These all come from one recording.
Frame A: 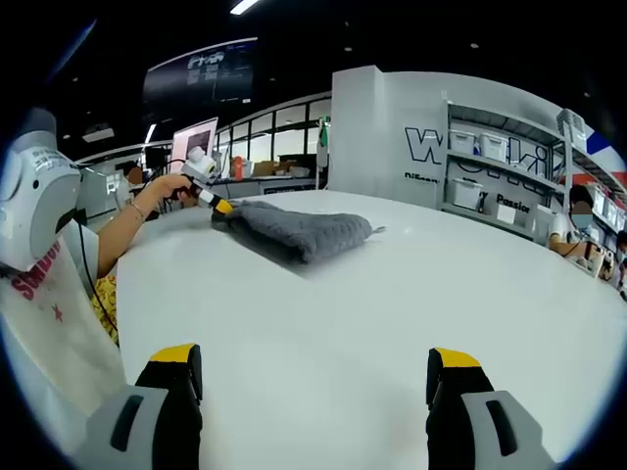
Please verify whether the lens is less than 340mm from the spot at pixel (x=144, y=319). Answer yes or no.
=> yes
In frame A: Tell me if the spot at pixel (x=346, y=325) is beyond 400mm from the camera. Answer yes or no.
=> no
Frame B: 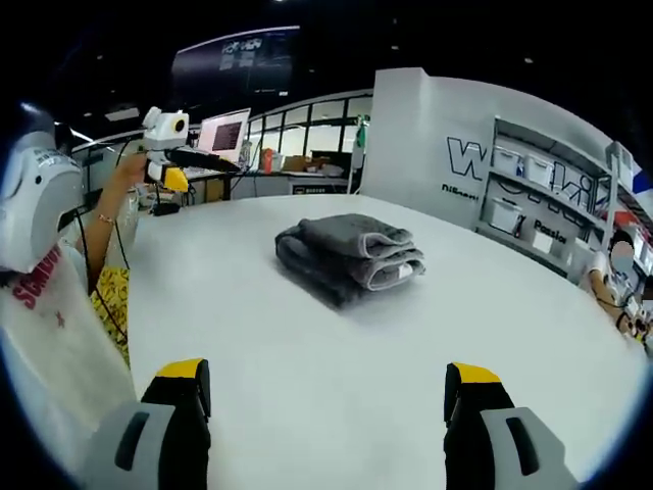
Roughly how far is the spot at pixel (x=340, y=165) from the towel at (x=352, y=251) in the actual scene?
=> 3166mm
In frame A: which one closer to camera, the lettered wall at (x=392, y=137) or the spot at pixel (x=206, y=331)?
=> the spot at pixel (x=206, y=331)
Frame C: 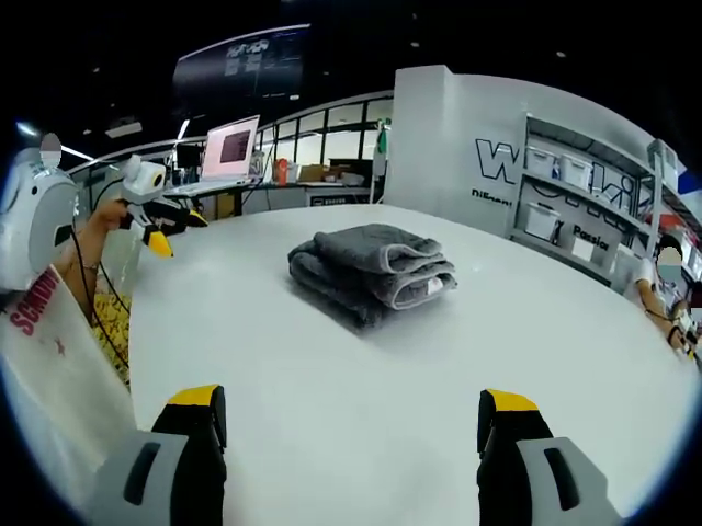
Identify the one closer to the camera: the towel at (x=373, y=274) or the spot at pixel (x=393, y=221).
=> the towel at (x=373, y=274)
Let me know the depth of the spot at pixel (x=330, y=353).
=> 211mm
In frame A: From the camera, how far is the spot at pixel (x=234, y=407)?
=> 97mm
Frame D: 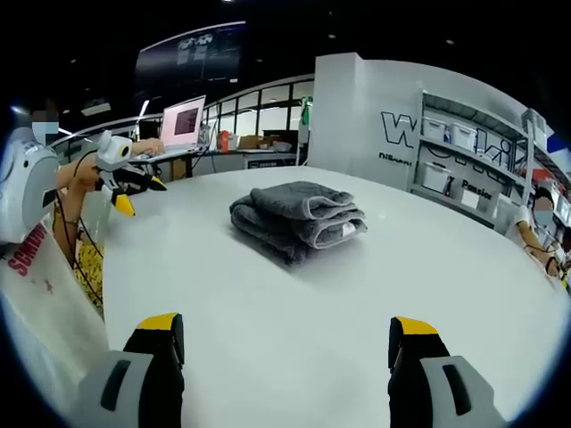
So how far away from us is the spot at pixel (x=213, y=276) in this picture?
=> 215mm
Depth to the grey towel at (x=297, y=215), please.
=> 241mm
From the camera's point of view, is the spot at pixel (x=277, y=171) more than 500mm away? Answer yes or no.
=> yes
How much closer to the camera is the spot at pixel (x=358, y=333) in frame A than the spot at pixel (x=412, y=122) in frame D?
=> 1550mm
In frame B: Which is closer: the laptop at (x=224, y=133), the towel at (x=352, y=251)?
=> the towel
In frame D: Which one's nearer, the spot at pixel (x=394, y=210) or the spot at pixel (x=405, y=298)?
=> the spot at pixel (x=405, y=298)
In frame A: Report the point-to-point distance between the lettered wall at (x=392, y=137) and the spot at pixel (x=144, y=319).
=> 2843mm
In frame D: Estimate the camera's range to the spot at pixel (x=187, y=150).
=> 648mm
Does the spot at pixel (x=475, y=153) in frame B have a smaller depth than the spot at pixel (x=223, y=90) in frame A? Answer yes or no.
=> no
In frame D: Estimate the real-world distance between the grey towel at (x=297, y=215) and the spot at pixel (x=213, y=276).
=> 132mm
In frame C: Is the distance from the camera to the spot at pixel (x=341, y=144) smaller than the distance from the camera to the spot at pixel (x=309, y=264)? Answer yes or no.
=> no
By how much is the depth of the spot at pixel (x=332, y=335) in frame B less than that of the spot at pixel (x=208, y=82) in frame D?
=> 367mm
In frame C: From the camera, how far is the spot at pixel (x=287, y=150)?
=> 4796mm
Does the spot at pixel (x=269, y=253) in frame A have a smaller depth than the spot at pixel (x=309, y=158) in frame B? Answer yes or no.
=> yes
